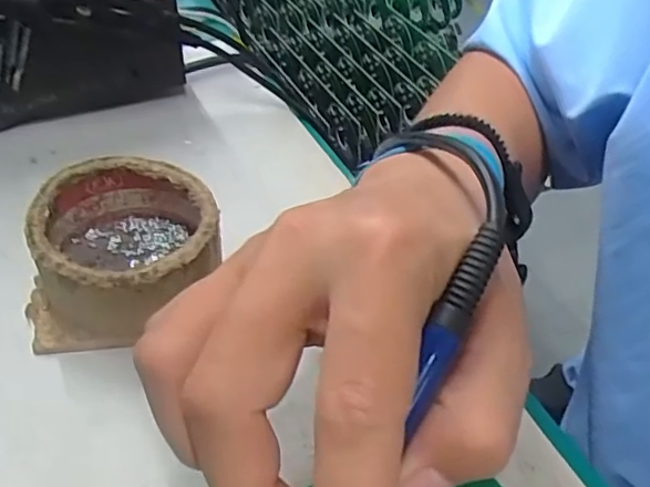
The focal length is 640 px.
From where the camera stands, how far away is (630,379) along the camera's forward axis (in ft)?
1.01

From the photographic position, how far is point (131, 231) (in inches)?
13.35

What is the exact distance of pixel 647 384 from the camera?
11.96 inches

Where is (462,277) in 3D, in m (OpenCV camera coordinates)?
(0.037, 0.009, 0.169)

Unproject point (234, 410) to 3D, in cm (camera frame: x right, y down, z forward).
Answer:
(-2.2, 4.0, 15.2)

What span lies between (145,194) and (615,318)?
0.24 metres

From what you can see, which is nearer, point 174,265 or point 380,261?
point 380,261

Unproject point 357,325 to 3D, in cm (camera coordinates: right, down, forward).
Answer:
(0.8, 1.9, 15.0)

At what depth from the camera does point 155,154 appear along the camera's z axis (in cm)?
40.3

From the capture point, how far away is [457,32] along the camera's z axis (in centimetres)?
95.4

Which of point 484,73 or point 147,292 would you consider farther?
point 484,73

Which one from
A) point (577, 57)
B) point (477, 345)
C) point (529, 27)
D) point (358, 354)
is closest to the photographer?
point (358, 354)

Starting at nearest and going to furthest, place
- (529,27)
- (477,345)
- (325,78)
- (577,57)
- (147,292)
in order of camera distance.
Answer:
1. (477,345)
2. (147,292)
3. (577,57)
4. (529,27)
5. (325,78)

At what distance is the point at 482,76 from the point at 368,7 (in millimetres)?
551

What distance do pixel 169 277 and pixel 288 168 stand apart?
15.3 cm

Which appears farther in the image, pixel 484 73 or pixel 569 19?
pixel 484 73

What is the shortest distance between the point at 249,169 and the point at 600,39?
0.21 m

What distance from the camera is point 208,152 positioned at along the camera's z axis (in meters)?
0.40

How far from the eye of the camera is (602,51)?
11.61 inches

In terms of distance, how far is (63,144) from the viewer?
1.278 ft

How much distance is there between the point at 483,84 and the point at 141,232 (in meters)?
0.21

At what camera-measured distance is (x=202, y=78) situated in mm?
452

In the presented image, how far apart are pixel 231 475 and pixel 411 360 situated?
0.169ft
